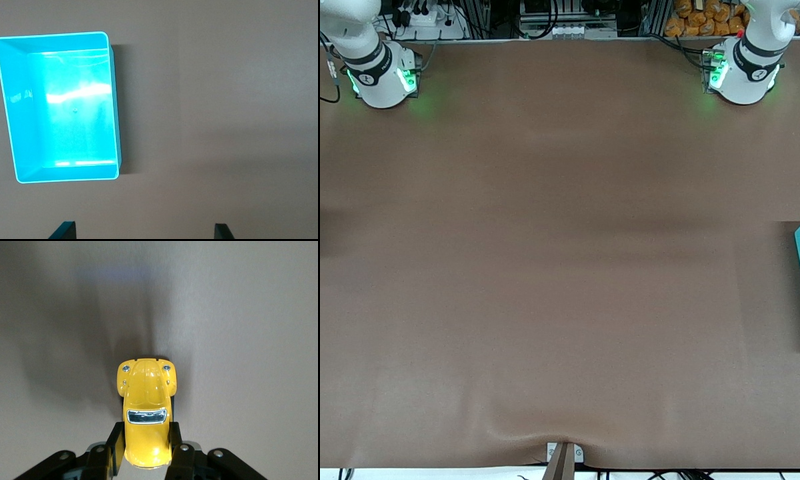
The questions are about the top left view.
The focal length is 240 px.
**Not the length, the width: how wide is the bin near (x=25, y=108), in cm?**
approx. 25.4 centimetres

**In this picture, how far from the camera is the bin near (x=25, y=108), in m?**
approx. 0.592 metres

